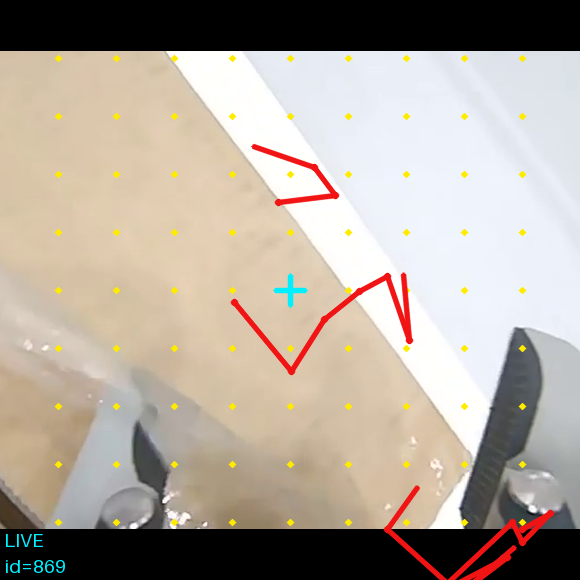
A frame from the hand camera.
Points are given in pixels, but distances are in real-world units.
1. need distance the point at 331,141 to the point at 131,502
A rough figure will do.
~107 cm
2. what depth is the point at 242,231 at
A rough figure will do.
~18 cm
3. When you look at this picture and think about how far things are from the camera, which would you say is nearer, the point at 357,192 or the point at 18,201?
The point at 18,201
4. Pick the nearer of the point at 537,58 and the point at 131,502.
The point at 131,502
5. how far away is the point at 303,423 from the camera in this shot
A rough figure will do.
~17 cm
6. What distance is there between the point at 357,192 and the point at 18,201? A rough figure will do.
~97 cm
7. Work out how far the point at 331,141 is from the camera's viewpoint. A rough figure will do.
~110 cm
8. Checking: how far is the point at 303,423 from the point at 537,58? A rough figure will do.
~148 cm
